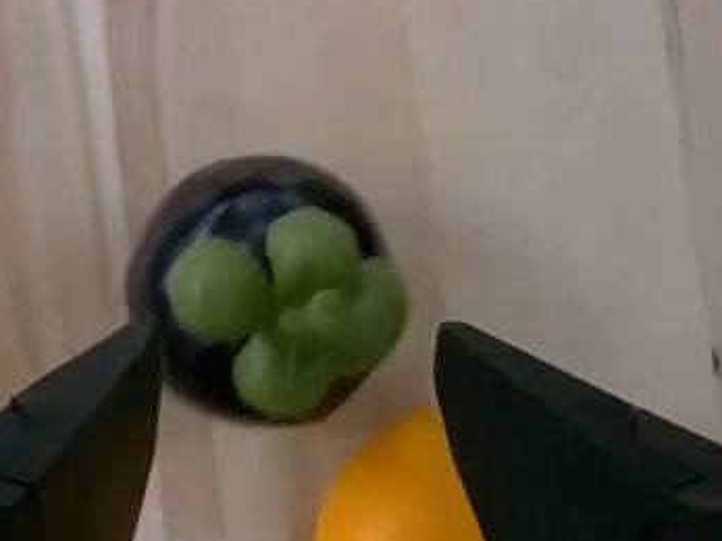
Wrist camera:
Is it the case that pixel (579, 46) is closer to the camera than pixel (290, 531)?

No.

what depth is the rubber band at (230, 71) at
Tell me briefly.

I don't see any rubber band in this image.

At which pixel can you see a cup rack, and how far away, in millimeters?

This photo doesn't show any cup rack.

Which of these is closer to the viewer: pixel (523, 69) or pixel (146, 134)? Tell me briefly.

Going with pixel (146, 134).

